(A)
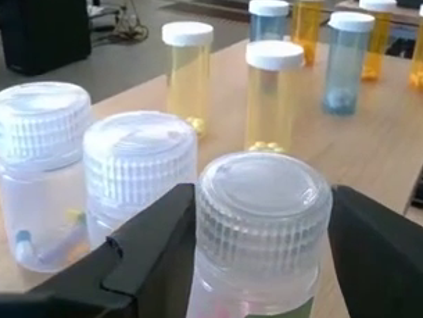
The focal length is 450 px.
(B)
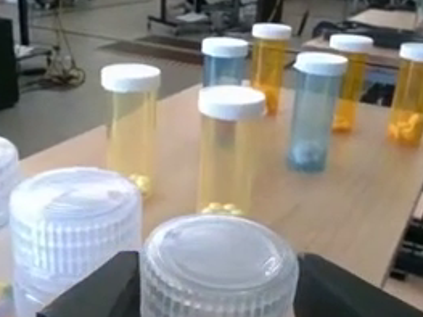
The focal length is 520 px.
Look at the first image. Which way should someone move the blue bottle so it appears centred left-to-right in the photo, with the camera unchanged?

left

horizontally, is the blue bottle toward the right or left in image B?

right

